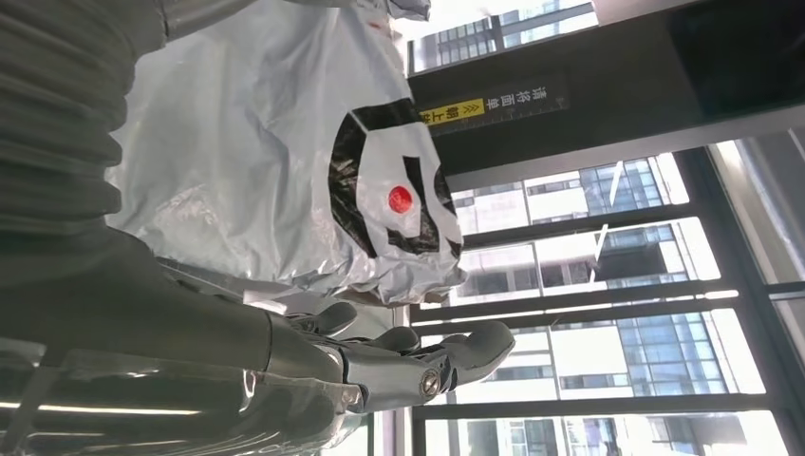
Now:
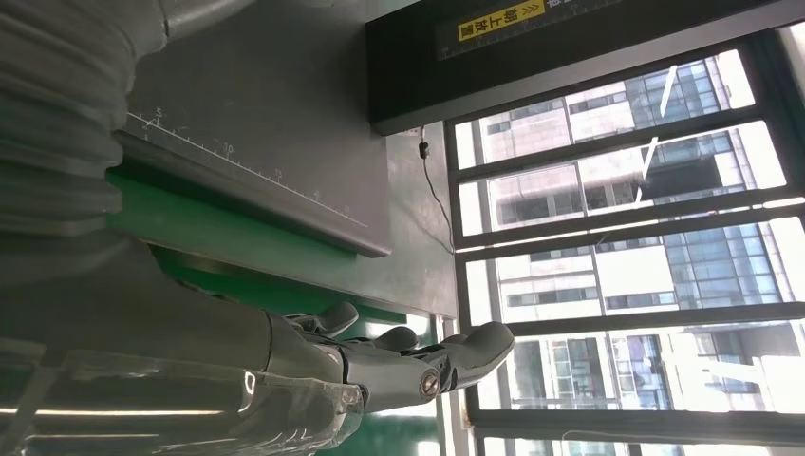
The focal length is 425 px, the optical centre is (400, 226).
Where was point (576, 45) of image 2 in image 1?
[512, 145]
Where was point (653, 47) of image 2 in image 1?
[581, 154]
